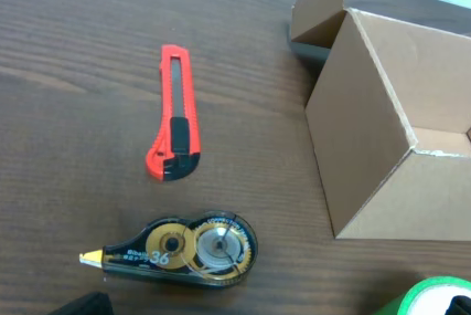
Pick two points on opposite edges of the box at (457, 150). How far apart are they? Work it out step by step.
True span ≈ 17.0 cm
Edges: (456, 240), (460, 36)
Apparent span = √((460 - 456)² + (240 - 36)²) = 204 px
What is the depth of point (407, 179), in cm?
21.0
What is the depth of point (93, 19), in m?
0.392
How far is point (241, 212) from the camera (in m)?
0.277
